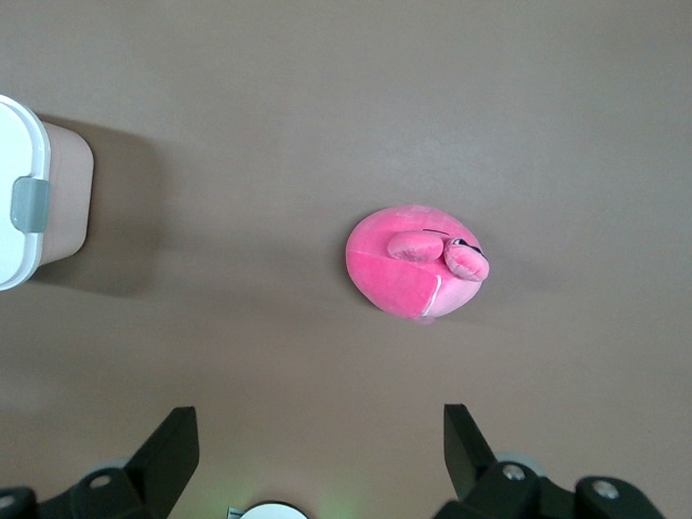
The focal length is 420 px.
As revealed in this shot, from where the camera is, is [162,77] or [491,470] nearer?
[491,470]

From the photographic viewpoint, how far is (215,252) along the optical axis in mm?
651

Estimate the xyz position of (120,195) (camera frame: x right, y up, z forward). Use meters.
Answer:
(-0.352, 0.102, 0.641)

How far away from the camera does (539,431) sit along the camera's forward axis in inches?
26.73

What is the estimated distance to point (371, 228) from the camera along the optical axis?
0.55 m

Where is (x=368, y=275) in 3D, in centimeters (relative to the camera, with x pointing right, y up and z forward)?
(2.6, -1.8, 54.6)

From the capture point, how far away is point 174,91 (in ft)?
2.02

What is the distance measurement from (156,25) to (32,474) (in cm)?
77.3

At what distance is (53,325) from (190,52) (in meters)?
0.49

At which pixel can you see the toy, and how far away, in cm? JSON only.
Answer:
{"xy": [409, 264], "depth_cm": 50.0}

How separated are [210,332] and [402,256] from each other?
36.7cm

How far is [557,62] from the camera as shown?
591 mm

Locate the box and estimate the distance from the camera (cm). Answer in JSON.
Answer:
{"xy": [34, 207], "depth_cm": 48.2}

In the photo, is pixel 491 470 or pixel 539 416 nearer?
pixel 491 470

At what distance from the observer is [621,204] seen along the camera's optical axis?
24.35 inches

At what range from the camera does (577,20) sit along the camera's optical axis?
58.2 centimetres

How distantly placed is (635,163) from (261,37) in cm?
57.6

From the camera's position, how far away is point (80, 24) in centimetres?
60.5

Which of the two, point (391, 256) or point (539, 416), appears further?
point (539, 416)
